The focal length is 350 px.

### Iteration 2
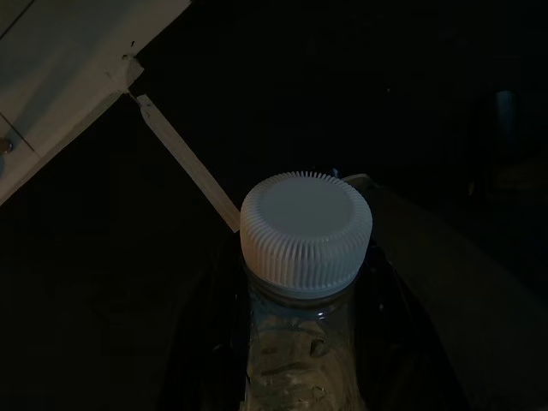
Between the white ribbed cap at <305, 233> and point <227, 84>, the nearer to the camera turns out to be the white ribbed cap at <305, 233>.
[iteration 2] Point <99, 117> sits 58.5 cm from the camera.

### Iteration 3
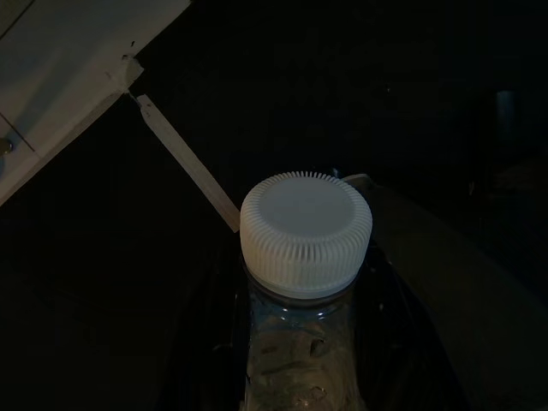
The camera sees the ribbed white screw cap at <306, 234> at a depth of 7.0 cm.
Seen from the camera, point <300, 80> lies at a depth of 56.0 cm.
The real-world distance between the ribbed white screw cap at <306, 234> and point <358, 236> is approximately 1.1 cm.
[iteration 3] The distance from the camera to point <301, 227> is 7.1 cm.
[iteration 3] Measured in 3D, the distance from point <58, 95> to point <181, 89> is 18.6 cm.
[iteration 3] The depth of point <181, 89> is 56.3 cm.
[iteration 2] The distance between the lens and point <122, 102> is 57.8 cm.
